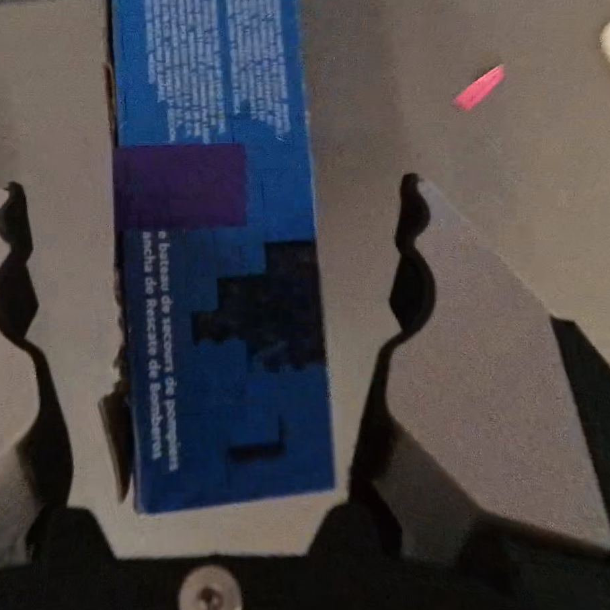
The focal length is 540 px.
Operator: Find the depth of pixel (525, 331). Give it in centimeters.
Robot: approximately 9.4 cm
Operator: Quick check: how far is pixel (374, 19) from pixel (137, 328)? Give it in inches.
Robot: approximately 16.0 in
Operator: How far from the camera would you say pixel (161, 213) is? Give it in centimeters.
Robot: approximately 15.2 cm
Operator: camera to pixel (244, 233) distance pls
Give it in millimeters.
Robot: approximately 160 mm
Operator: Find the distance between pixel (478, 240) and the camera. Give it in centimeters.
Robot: approximately 11.3 cm
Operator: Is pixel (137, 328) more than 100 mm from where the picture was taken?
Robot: yep
